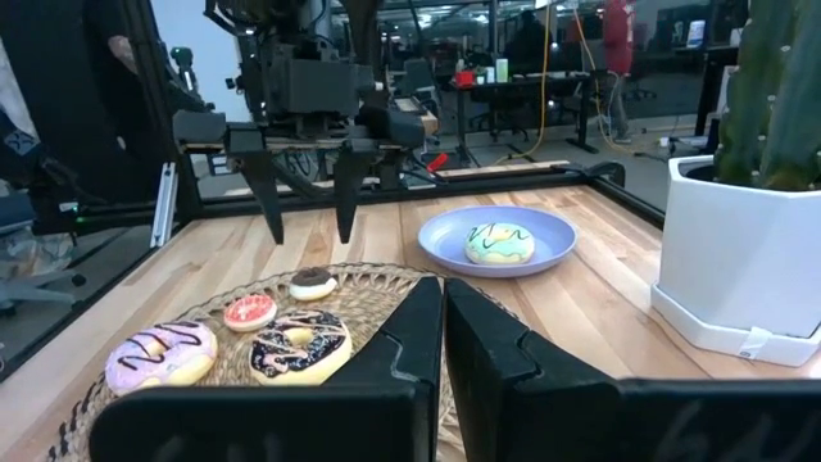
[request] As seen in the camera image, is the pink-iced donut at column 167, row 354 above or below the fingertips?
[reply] Below
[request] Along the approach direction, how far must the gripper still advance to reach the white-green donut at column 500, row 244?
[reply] About 35.2 cm
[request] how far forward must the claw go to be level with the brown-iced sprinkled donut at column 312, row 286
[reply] About 29.4 cm
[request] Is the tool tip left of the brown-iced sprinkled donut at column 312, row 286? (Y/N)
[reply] N
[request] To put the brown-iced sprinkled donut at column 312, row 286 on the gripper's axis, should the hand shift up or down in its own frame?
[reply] Down
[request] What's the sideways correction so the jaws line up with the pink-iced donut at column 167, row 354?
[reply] Left 20.4 cm
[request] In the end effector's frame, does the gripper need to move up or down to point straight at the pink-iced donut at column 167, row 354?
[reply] Down
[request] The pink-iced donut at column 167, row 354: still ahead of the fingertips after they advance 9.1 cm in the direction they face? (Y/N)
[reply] Y
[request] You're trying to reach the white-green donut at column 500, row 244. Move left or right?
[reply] Right
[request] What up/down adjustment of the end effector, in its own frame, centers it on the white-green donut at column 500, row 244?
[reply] Down 13.2 cm
